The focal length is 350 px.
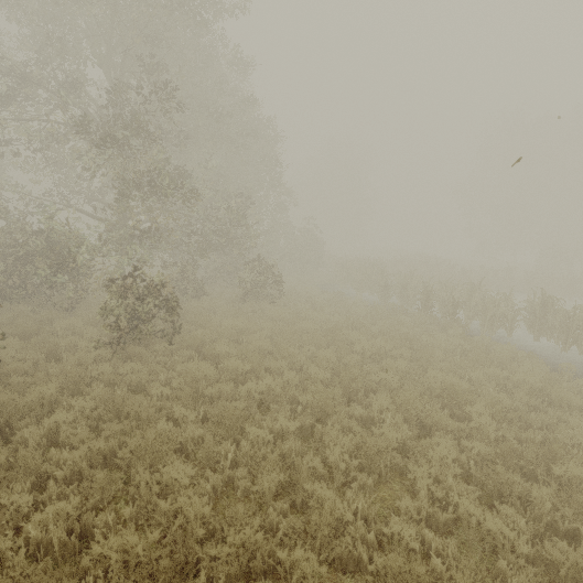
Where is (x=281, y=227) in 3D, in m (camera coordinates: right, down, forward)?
(-0.83, -4.79, 26.35)

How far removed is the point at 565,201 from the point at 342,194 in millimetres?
25985

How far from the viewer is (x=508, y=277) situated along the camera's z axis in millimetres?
25742

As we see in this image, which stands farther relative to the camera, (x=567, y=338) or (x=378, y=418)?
(x=567, y=338)

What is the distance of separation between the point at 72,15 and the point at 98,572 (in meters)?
20.8

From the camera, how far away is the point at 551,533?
4.81 metres

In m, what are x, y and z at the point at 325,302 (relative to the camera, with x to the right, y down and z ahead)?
(1.51, 0.50, 16.37)

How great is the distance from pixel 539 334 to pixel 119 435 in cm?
1470

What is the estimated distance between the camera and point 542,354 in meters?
12.6

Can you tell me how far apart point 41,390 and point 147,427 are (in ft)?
7.49

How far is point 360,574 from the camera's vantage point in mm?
3950

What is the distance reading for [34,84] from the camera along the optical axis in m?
12.8

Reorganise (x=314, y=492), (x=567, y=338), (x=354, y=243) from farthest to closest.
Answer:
(x=354, y=243) → (x=567, y=338) → (x=314, y=492)

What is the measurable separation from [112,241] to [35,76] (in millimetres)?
7074

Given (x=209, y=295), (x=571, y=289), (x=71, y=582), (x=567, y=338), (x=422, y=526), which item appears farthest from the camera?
(x=571, y=289)

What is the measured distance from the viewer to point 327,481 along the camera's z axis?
18.1 ft

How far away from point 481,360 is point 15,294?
1602 centimetres

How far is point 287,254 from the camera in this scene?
28042 millimetres

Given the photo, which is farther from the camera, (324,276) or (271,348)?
(324,276)

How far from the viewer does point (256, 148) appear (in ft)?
72.6

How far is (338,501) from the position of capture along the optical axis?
433 centimetres

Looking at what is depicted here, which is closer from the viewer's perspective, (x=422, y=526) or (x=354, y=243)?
(x=422, y=526)
